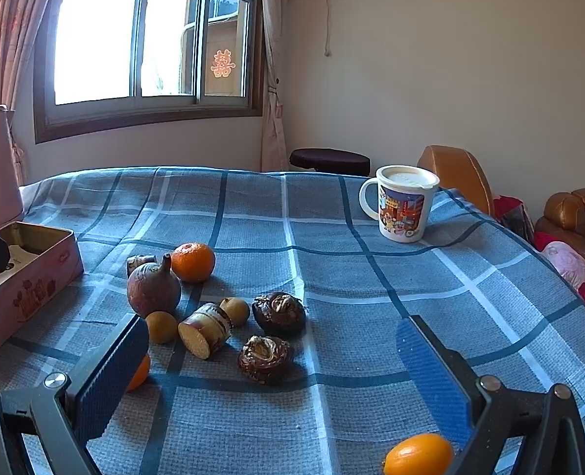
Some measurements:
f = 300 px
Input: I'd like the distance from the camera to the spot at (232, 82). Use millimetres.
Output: around 2158 mm
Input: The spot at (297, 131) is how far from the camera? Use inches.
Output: around 102.8 in
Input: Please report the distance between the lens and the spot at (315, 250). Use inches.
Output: around 15.5 in
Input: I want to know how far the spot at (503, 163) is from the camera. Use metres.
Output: around 1.947 m
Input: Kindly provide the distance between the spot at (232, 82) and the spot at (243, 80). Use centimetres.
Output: around 8.9 cm
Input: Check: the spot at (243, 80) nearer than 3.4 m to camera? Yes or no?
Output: yes
